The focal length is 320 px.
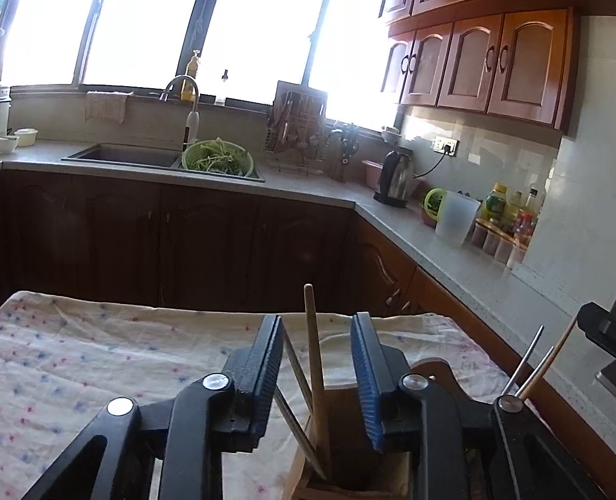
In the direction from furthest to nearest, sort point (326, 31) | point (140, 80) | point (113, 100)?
point (326, 31), point (140, 80), point (113, 100)

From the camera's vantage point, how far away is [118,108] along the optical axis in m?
1.274

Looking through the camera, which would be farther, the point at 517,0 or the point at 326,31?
the point at 326,31

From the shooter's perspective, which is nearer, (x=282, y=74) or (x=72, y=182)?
(x=72, y=182)

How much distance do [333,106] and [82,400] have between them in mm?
1849

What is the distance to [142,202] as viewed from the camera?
101.8 cm

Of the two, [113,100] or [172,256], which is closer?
[172,256]

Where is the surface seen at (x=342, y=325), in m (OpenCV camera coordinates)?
(0.054, 0.120, 0.502)

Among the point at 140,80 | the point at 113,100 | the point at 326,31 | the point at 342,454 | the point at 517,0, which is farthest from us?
the point at 326,31

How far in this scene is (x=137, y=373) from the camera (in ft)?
1.079

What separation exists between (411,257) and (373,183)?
0.764m

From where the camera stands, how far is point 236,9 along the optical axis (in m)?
1.392

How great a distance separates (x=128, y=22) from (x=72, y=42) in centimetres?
35.8

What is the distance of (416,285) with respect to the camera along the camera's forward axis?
837 mm

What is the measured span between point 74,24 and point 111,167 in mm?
1197

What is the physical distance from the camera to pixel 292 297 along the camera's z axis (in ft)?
4.419

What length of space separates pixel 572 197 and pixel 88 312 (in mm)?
1107

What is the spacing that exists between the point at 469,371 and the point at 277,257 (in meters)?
0.892

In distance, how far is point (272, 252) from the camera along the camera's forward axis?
123.3cm

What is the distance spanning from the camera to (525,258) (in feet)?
2.694

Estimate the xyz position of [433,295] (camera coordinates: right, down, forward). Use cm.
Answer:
(31.4, 11.5, 76.5)

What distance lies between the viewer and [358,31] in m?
1.611

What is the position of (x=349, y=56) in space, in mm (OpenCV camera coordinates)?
(244, -1156, 1668)
